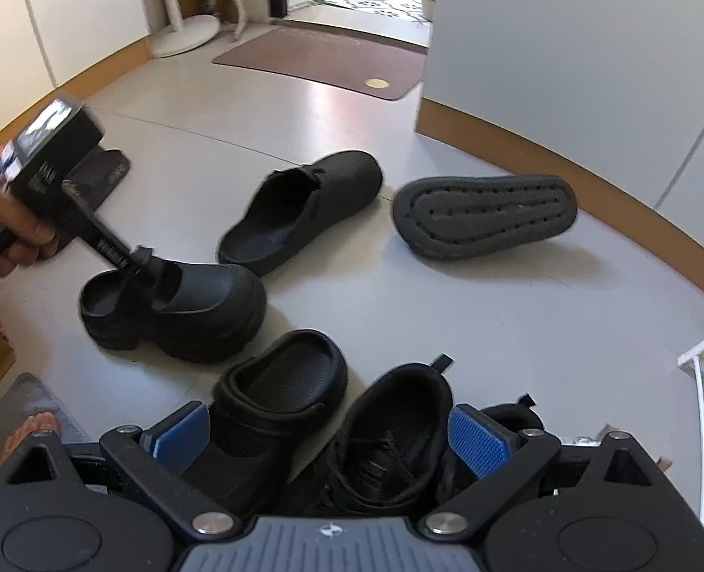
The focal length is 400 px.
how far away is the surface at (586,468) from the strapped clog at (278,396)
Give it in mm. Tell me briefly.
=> Around 353 millimetres.
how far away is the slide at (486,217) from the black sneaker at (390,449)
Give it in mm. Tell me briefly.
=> Around 348 millimetres.
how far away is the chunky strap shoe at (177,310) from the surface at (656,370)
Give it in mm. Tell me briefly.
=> Around 692 millimetres.
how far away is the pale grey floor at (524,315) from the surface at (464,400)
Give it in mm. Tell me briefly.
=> Around 164 millimetres.
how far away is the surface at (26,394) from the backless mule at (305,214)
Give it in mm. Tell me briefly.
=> Around 462 millimetres.
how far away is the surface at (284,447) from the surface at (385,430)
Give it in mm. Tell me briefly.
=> Around 100 millimetres.
